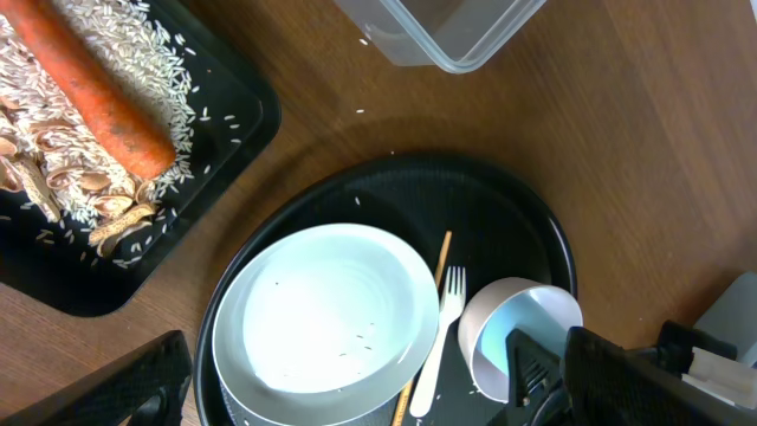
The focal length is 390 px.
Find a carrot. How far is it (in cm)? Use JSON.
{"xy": [133, 140], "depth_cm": 22.7}
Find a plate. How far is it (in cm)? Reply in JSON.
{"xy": [324, 327], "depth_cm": 33.1}
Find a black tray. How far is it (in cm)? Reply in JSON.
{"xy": [85, 290], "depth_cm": 26.0}
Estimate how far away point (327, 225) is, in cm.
29.1
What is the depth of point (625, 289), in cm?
44.8
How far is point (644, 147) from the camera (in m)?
0.400
